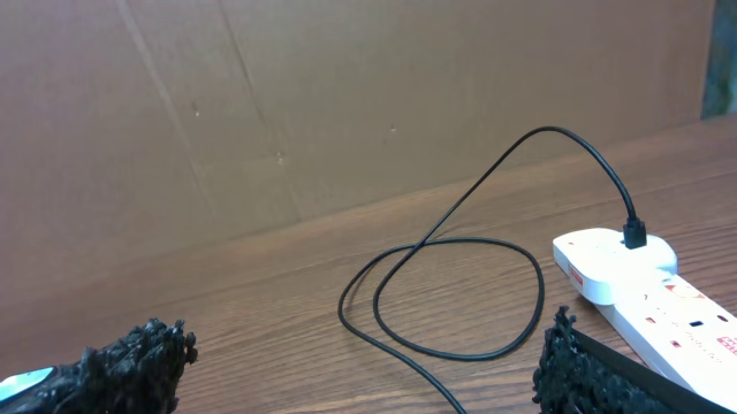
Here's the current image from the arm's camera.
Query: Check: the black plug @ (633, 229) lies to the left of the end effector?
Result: No.
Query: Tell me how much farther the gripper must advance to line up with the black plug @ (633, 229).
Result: 206 mm ahead.
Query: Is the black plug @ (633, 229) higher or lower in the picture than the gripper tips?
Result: The black plug @ (633, 229) is higher in the picture.
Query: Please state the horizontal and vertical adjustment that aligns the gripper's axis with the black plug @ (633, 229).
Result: Move the gripper 225 mm right and 77 mm down.
